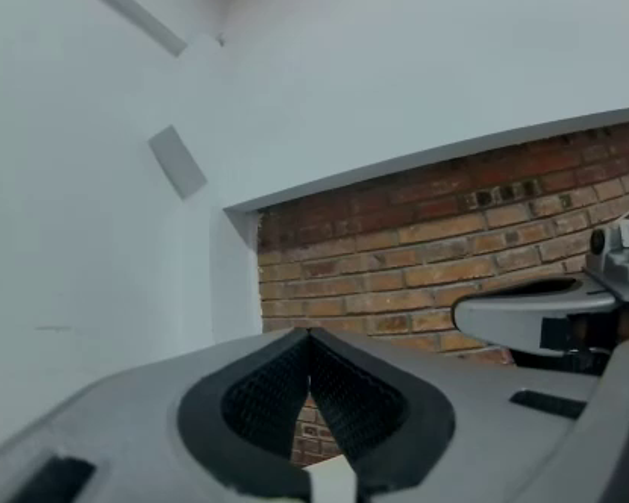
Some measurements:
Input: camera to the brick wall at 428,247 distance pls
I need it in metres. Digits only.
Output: 0.583
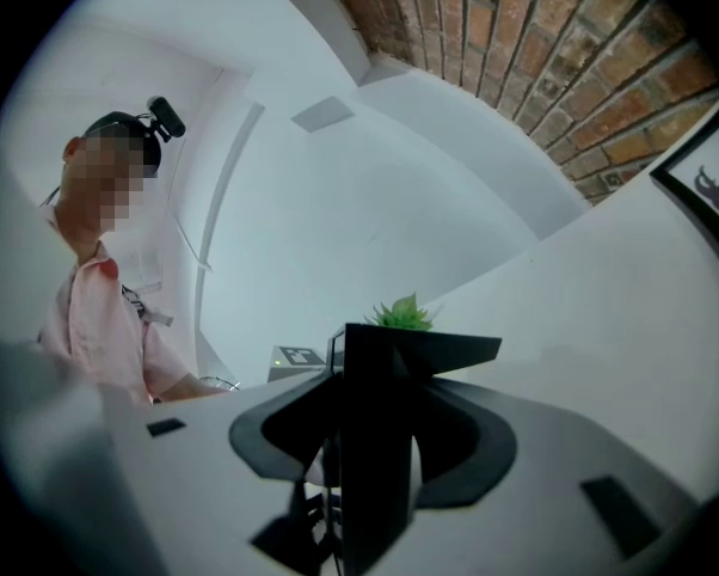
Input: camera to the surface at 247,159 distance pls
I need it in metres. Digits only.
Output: 0.856
